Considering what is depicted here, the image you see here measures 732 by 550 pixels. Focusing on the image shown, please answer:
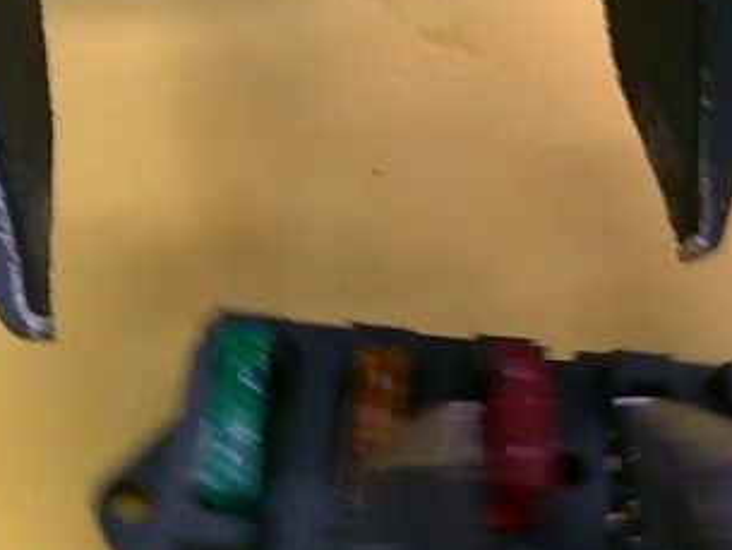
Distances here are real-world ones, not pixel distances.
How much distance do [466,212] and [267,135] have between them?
37 millimetres

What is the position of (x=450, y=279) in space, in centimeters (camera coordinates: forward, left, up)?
(15.5, -1.4, -0.1)

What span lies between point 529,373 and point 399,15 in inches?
3.85

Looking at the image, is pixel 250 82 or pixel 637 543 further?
pixel 250 82

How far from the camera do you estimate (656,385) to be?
0.400 ft

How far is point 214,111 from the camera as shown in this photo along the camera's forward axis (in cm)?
17.2

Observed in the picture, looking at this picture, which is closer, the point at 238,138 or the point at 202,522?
the point at 202,522

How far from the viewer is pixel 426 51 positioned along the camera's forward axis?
0.611 ft

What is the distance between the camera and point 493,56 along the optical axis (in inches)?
7.37

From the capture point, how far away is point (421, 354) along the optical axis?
12.3 centimetres

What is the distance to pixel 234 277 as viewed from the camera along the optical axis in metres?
0.151

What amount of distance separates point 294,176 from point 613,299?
57 millimetres

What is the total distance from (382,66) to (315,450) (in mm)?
90

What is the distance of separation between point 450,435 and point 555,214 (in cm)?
8.1

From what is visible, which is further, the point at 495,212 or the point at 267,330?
the point at 495,212

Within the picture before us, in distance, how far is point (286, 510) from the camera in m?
0.111

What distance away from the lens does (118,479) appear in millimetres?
120

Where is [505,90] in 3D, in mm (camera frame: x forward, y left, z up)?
(182, -27, 35)

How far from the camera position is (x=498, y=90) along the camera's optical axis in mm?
182

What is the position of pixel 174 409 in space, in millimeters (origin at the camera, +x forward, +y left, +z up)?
(138, 27, -19)
